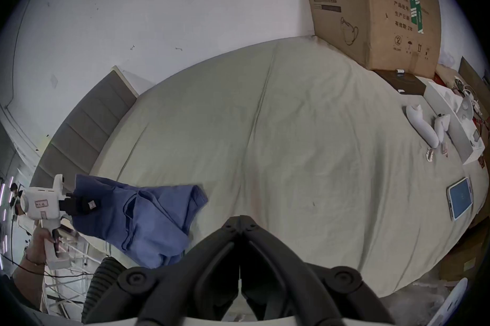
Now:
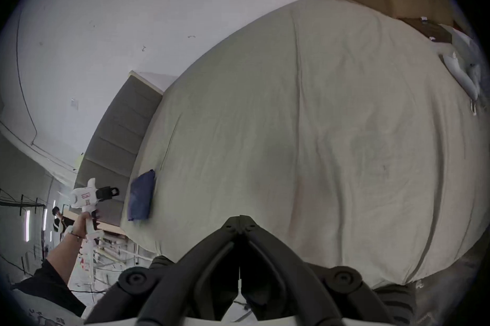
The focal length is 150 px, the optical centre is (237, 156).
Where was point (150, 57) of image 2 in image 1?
[135, 57]
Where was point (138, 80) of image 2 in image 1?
[119, 77]
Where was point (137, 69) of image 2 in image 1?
[120, 66]
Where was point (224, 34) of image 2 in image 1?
[209, 54]
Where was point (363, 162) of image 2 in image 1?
[293, 198]
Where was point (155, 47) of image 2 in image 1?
[143, 49]
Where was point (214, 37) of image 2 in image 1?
[199, 55]
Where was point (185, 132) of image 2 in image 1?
[148, 143]
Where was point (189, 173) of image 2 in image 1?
[144, 183]
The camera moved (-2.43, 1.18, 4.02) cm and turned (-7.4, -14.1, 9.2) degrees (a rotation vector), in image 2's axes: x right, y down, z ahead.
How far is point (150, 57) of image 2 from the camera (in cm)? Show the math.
Match in image 1: (135, 57)
Lens distortion: too large to triangulate
Depth by eye ≈ 88.0 cm
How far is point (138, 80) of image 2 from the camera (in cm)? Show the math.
Match in image 1: (119, 77)
Lens distortion: too large to triangulate
Depth by eye ≈ 100.3 cm
